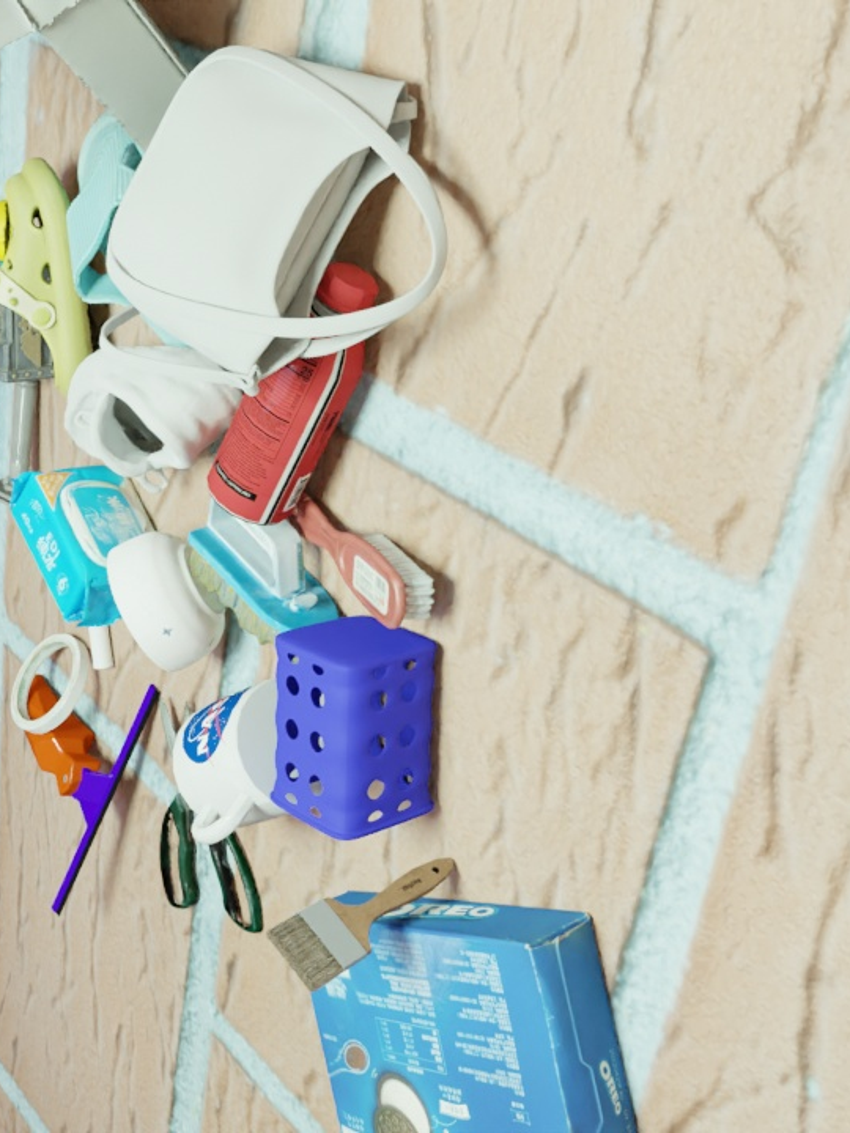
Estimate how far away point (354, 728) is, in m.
0.88
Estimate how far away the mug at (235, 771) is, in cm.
99.7
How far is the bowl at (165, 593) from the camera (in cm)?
106.2
